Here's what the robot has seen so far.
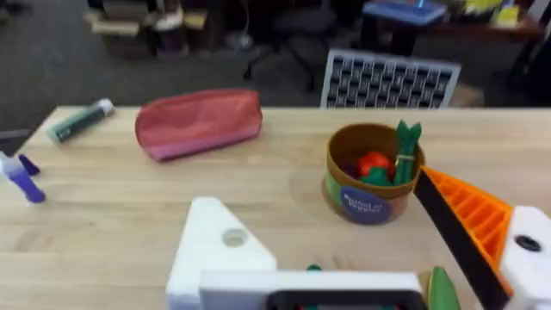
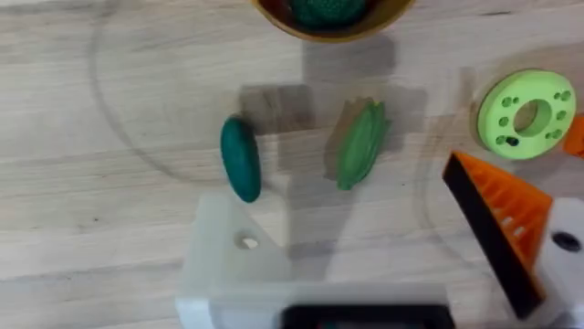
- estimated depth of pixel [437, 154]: 35.6 centimeters
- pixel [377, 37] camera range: 32.0 centimeters
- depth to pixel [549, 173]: 36.7 centimeters
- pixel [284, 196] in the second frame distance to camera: 36.3 centimeters
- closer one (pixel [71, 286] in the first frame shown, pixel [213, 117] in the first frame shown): pixel [71, 286] in the first frame shown
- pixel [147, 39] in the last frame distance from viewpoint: 31.4 centimeters
